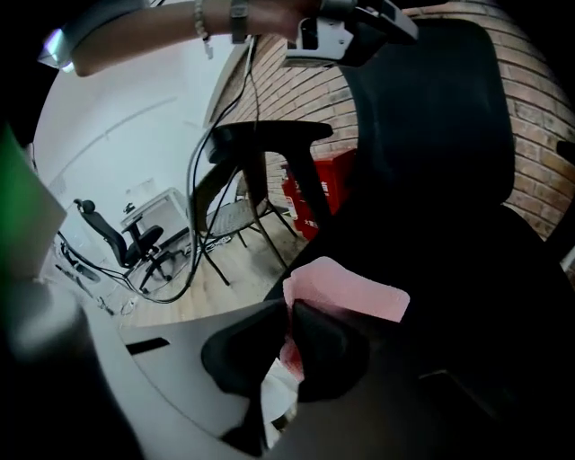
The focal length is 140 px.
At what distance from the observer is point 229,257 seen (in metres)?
1.143

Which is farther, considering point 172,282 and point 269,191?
point 269,191

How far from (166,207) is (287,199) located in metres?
1.892

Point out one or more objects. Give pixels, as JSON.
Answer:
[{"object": "pink cloth", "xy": [346, 289]}]

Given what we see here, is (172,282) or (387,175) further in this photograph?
(172,282)

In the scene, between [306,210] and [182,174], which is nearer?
[306,210]

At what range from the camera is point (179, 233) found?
1760 mm

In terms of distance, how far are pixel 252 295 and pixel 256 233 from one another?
28.11 inches

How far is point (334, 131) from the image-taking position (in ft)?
2.001

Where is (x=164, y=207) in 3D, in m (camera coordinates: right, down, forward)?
(-1.838, -0.343, 1.567)

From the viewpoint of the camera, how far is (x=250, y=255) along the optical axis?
1.075 metres

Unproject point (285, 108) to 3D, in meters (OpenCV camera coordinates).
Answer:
(-0.031, -0.816, 0.726)

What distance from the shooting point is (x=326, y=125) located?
0.731 feet

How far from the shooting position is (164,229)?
1.649m

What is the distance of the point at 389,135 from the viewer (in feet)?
0.878

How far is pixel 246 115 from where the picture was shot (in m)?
1.040

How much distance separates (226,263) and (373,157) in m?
1.188

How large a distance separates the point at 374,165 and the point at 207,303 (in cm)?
113.5
